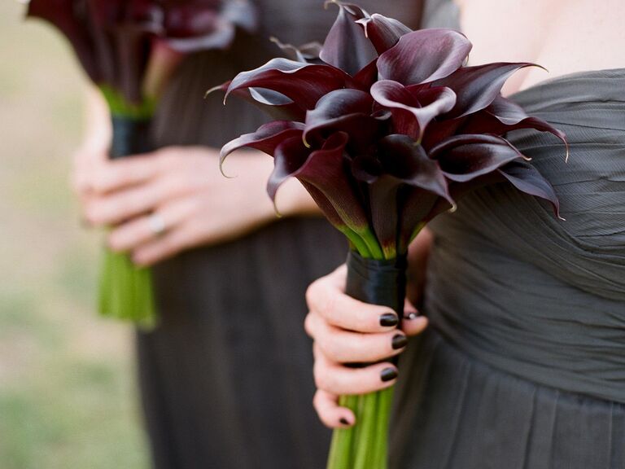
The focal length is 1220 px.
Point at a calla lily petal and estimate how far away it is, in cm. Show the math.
Location: (294, 80)
Endpoints: (235, 78), (351, 81)
Apparent size = √((351 - 235)² + (81 - 78)²) = 116 px
Physical size ≈ 5.7 cm
Distance = focal length · physical size / apparent size = 1220 · 5.7 / 116 = 59.9 cm
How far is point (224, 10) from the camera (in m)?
0.99
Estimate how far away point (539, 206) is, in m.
0.66
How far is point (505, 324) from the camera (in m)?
0.71
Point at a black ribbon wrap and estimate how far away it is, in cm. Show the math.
Location: (378, 281)
Endpoints: (347, 268), (405, 294)
Apparent size = √((405 - 347)² + (294 - 268)²) = 64 px
Physical size ≈ 3.5 cm
Distance = focal length · physical size / apparent size = 1220 · 3.5 / 64 = 66.7 cm
